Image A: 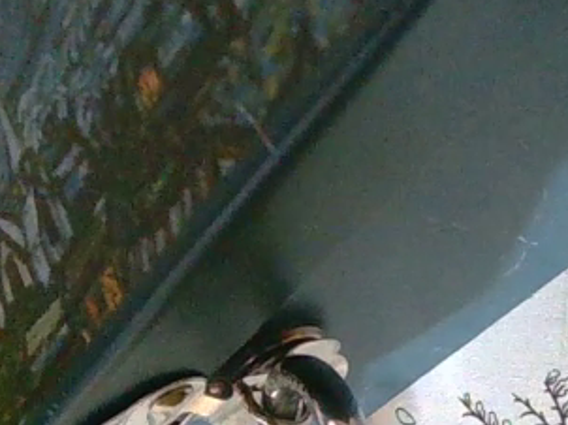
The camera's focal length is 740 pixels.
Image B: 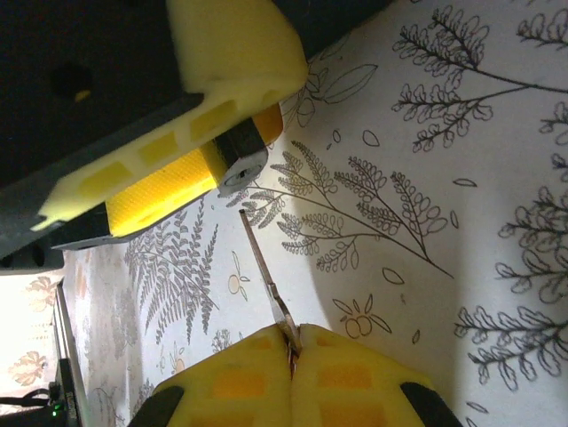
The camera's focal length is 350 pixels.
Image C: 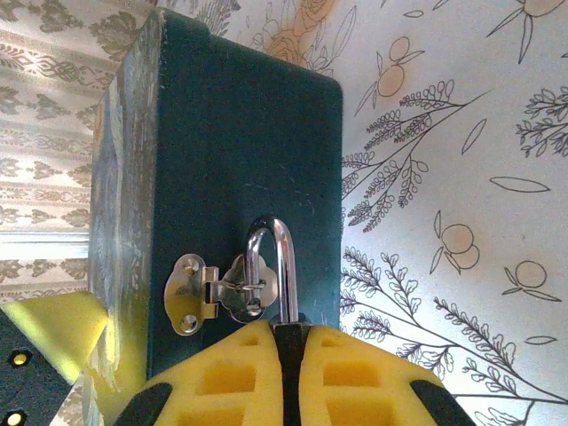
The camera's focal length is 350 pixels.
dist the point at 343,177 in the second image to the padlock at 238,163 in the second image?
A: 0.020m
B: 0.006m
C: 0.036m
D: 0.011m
C
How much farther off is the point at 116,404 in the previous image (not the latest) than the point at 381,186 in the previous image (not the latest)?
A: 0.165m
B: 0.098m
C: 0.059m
A
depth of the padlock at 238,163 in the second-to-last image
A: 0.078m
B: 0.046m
A
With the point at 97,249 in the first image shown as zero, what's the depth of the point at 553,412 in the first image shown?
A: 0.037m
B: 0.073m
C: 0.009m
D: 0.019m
A
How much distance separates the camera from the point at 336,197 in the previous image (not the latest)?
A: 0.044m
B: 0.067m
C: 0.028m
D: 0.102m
D
